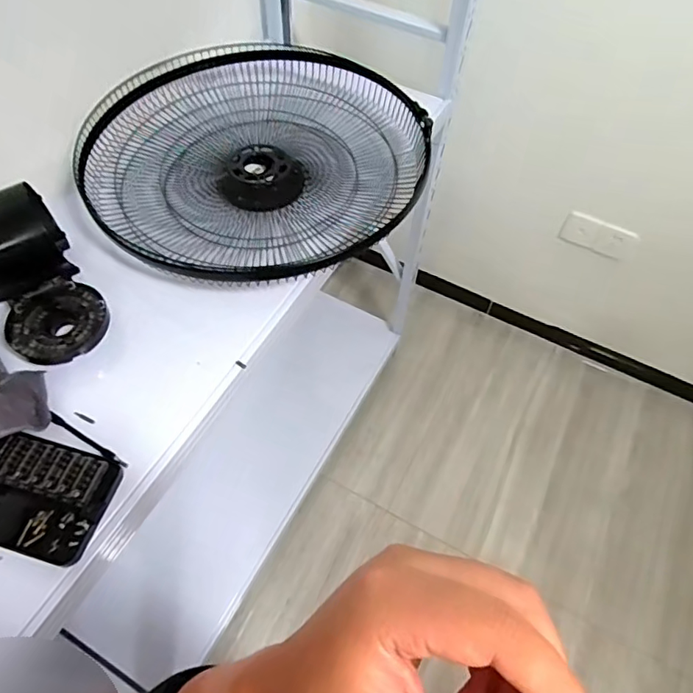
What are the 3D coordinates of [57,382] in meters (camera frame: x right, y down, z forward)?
(-0.347, 0.043, 0.631)

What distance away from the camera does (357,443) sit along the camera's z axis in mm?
1558

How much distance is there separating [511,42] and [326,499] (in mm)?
1355

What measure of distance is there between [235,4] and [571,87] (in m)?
0.948

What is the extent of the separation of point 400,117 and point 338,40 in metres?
0.403

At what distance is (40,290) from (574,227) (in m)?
1.293

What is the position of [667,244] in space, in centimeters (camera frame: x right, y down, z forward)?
(97.8, -31.0, 159.7)

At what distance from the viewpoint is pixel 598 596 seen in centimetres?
136.4

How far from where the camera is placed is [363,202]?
0.816m

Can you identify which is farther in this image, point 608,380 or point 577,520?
point 608,380

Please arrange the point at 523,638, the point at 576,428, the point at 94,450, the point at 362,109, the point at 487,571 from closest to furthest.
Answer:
1. the point at 523,638
2. the point at 487,571
3. the point at 94,450
4. the point at 362,109
5. the point at 576,428

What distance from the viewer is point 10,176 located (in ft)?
2.411

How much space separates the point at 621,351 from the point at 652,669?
3.037 ft

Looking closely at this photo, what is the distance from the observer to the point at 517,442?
1.592 m

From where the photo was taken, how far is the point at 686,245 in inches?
61.86

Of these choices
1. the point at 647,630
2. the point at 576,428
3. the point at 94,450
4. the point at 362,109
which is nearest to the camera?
the point at 94,450

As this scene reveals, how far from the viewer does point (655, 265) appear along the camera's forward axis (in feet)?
5.356

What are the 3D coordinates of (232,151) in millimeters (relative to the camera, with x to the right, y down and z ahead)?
(-179, -307, 828)

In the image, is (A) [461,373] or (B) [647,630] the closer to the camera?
(B) [647,630]

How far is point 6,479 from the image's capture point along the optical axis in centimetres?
54.3

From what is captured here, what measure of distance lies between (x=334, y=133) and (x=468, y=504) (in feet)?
3.499

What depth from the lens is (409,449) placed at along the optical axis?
1.557 m

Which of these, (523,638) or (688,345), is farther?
(688,345)
